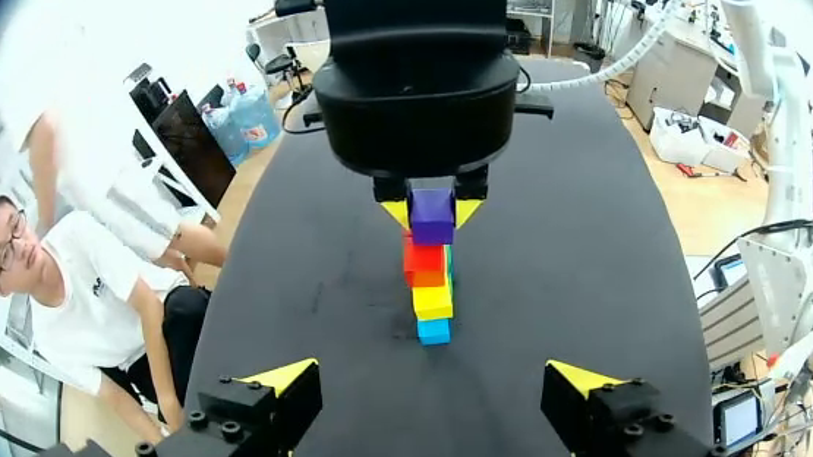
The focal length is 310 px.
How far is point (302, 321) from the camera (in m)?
0.342
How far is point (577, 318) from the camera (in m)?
0.312
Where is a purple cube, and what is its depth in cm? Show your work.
Position in the image: (431, 205)
Endpoints: (430, 190), (433, 244)
Size in the image = √((433 − 430)² + (244 − 190)²) = 54 px
True size ≈ 4.1 cm
Depth = focal length × true size ÷ size in the image = 310 × 4.1 ÷ 54 = 23.5 cm
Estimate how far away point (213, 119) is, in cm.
146.8
